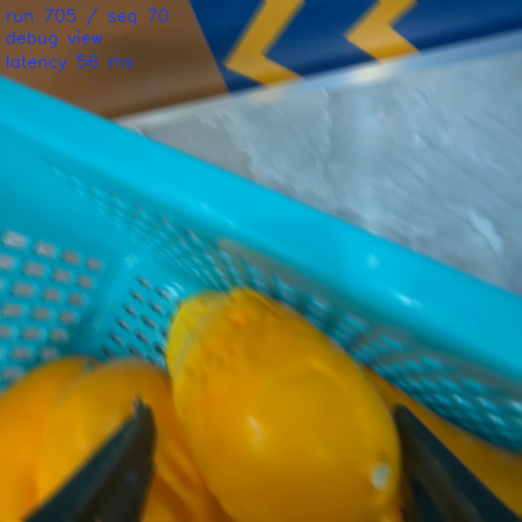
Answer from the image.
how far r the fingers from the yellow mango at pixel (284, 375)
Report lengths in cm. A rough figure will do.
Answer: 3 centimeters
